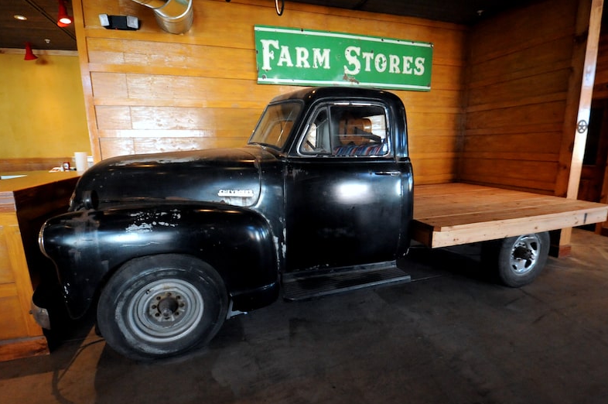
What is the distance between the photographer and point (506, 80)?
4.32 metres

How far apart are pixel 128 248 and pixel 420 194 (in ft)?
10.5

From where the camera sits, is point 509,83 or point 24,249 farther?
point 509,83

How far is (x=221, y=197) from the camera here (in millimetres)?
2144

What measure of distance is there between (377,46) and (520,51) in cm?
194

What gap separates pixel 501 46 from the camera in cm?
434

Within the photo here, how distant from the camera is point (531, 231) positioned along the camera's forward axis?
8.84 ft

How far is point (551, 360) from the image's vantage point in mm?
2001

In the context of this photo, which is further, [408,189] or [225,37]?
[225,37]

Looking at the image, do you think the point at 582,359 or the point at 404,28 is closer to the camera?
the point at 582,359

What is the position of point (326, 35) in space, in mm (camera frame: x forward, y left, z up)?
(4020, -294, 2205)

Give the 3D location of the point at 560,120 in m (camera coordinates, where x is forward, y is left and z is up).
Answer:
(3.72, -3.15, 1.00)

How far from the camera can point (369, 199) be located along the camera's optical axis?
2.46m

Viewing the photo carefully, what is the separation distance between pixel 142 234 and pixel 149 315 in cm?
56

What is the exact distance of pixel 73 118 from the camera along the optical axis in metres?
7.12

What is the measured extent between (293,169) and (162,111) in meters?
2.29

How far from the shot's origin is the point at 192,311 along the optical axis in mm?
2058

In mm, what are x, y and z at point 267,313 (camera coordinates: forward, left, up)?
(2632, 317, -967)

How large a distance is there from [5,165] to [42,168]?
77 cm

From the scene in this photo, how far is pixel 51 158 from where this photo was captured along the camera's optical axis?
7.13m

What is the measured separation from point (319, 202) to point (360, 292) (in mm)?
1161

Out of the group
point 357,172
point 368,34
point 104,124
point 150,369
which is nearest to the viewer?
point 150,369

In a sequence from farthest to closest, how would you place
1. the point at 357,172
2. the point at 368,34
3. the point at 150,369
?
the point at 368,34
the point at 357,172
the point at 150,369
